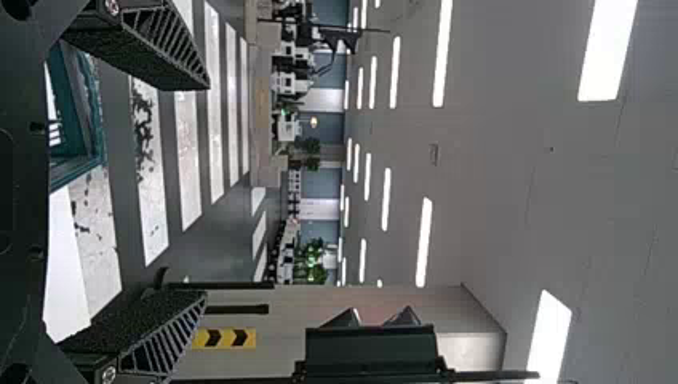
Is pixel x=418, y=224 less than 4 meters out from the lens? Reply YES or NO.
NO
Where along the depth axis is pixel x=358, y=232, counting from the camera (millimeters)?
About 9823 millimeters from the camera.
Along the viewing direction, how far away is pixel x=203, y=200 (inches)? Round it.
I'd say 149 inches.
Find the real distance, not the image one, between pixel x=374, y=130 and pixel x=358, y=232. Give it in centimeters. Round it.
About 311 centimeters, straight-line.
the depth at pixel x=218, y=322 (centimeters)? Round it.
The depth is 263 centimeters.
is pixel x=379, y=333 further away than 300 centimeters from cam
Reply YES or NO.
NO
